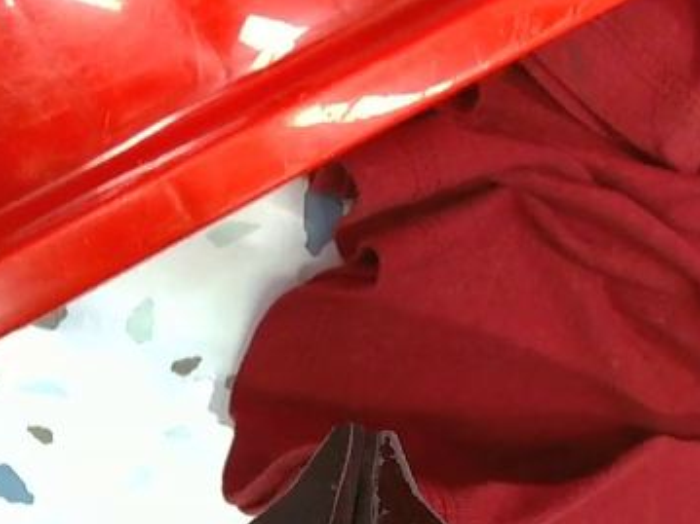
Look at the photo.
<question>What's the distance from my viewpoint to the point at (365, 271) (cm)? Number only.</question>
<answer>22.6</answer>
<question>distance camera the point at (39, 10)
[cm] Number only.</question>
<answer>20.6</answer>
<question>Estimate, in the real 3D scene, the distance from the point at (125, 232) to the point at (365, 271). [cm] Number only.</question>
<answer>9.4</answer>
<question>Between the point at (125, 232) and the point at (314, 207), which is further from where the shot was taken?</question>
<answer>point at (314, 207)</answer>
<question>What distance separates the point at (160, 59) from the camera (cm)? Number only.</question>
<answer>21.4</answer>
